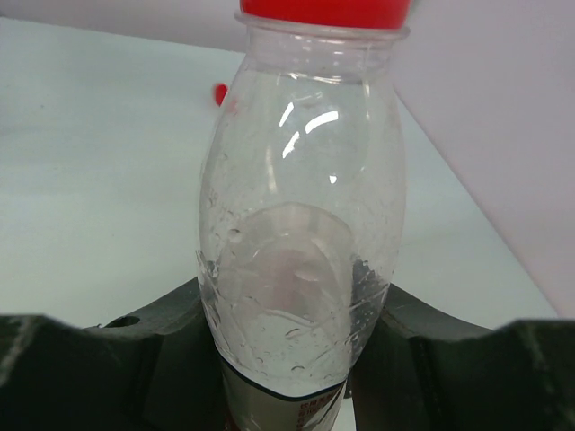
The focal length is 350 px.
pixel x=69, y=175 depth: 0.37 metres
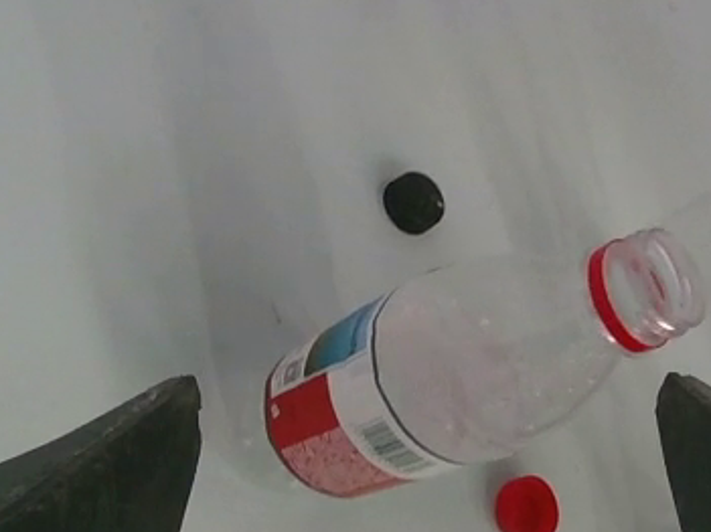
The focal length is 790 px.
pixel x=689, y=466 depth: 0.12 metres
